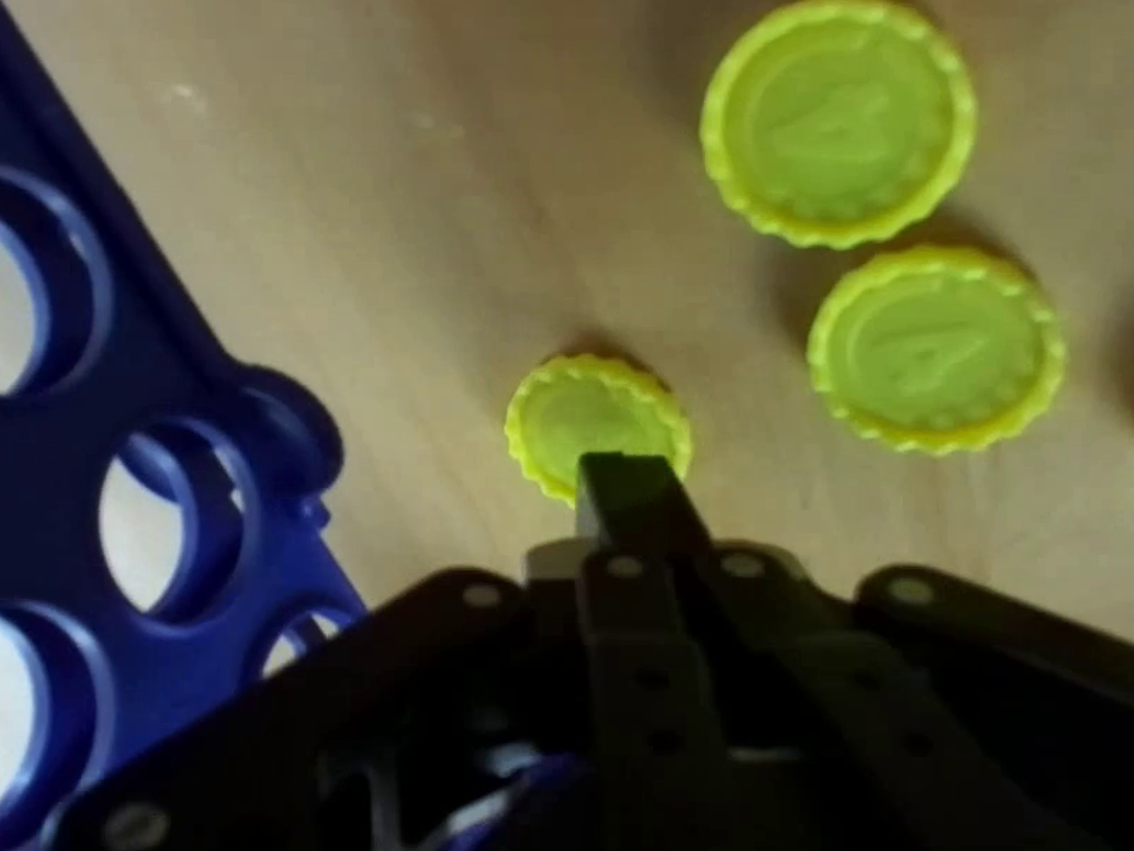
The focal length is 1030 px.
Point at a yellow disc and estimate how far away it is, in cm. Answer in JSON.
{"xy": [841, 97], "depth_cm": 12.4}
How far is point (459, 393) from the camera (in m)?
0.185
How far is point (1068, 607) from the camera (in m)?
0.162
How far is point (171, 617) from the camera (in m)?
0.128
